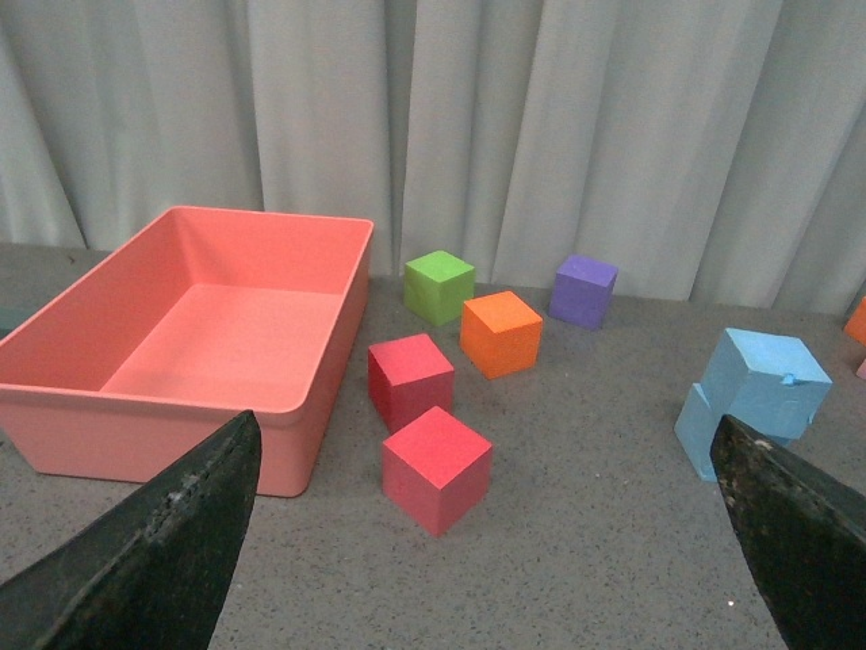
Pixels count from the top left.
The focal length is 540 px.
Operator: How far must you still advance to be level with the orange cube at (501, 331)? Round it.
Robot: 38 centimetres
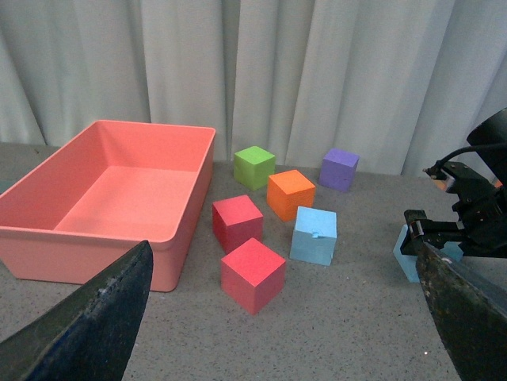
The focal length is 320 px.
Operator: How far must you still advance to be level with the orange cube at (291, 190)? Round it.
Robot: 38 centimetres
